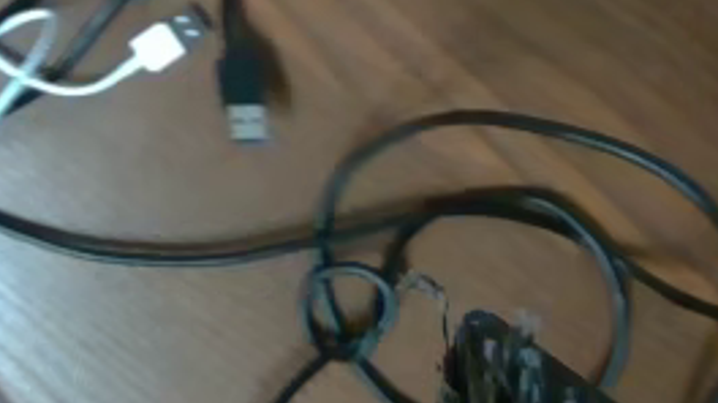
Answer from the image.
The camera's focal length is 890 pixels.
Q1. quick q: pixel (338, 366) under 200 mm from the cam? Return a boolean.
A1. False

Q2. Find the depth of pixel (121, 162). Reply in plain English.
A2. I'd estimate 317 mm.

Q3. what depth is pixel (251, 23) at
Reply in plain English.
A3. Looks like 318 mm.

